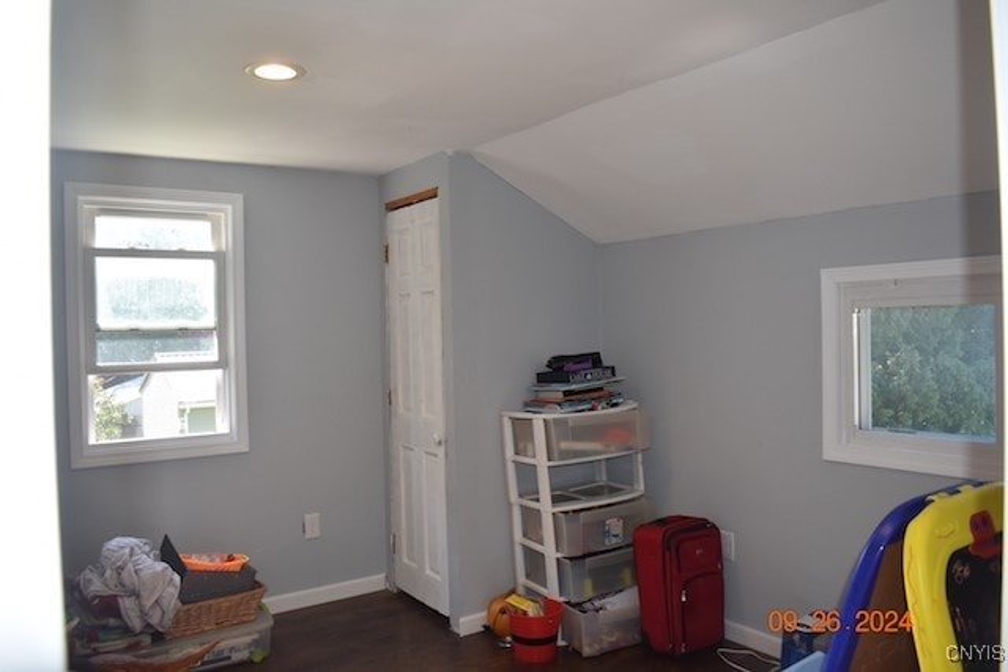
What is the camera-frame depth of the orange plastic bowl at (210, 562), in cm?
352.5
